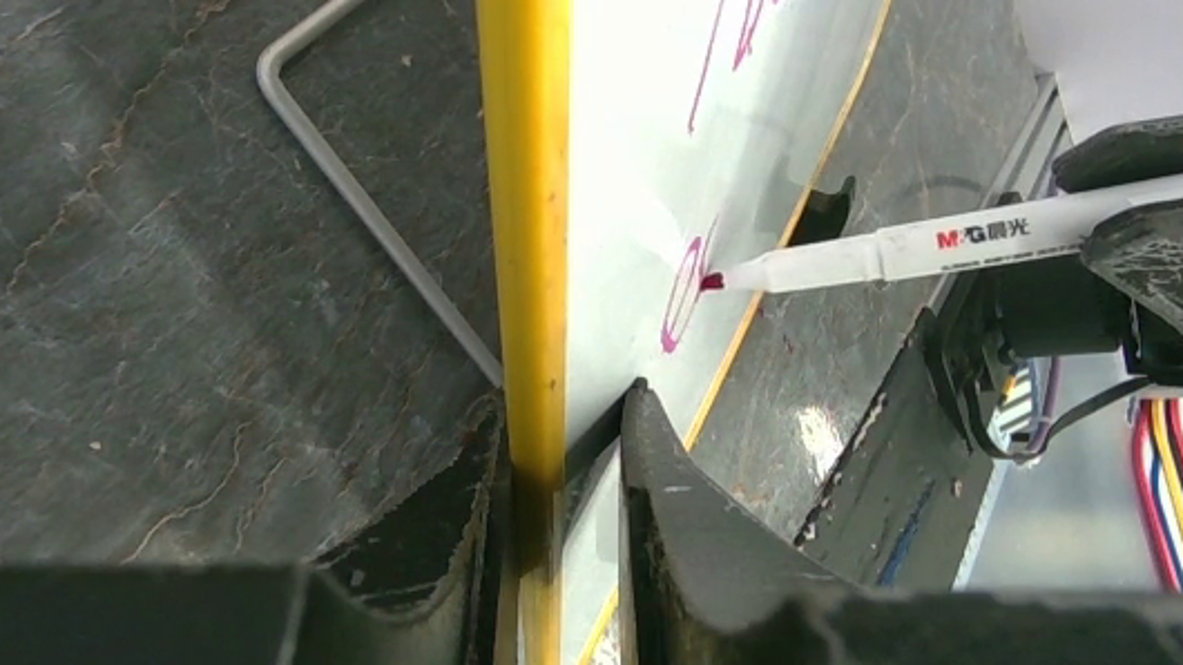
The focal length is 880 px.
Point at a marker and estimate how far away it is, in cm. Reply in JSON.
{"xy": [1047, 226], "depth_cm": 19.5}
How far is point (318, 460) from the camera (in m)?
0.191
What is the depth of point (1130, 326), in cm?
44.7
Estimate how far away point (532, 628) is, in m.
0.149
